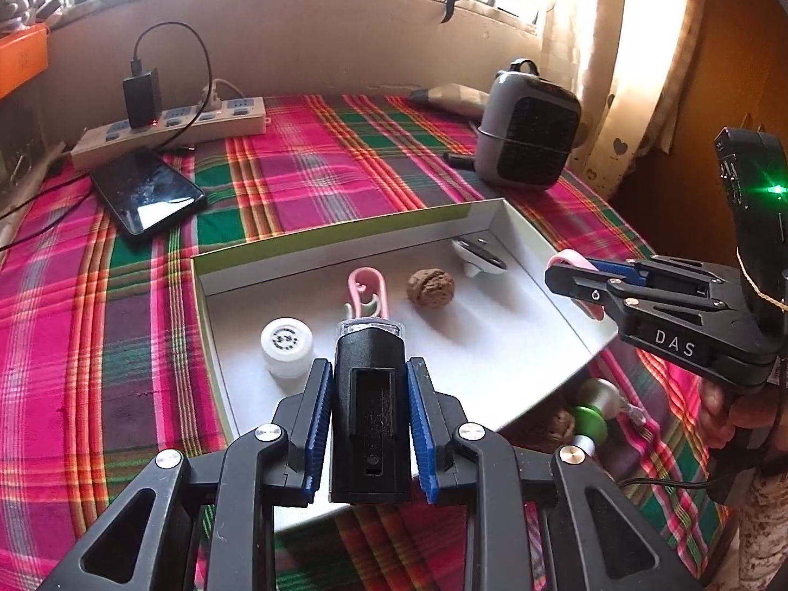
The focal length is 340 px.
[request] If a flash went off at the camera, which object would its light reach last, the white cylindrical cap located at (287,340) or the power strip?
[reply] the power strip
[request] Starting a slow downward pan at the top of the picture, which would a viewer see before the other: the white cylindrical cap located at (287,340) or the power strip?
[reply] the power strip
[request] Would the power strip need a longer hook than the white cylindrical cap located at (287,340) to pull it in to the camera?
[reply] yes
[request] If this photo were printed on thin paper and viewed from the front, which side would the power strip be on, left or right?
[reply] left
